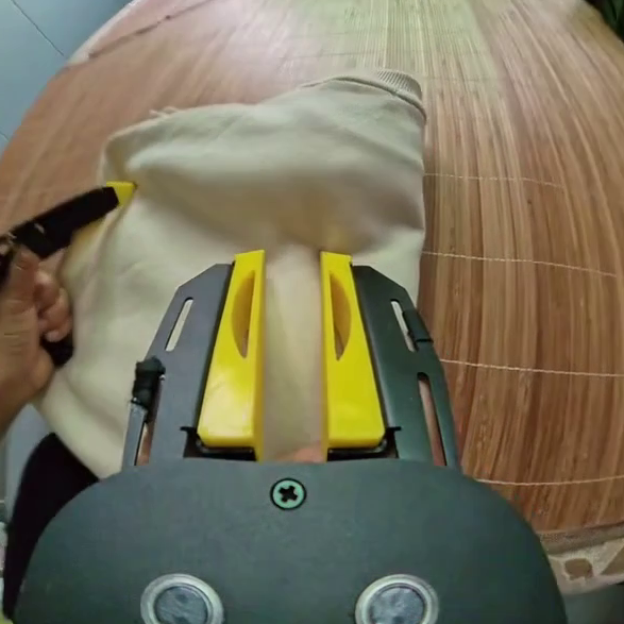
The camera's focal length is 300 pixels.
Prompt: Camera-to-pixel x=49, y=358 range, in inches?
Response: 7.3 inches

Prompt: Camera-to-pixel x=471, y=459 range, in inches?
Response: 6.0 inches

Prompt: Camera-to-pixel x=266, y=33 range, in inches?
Response: 11.8 inches

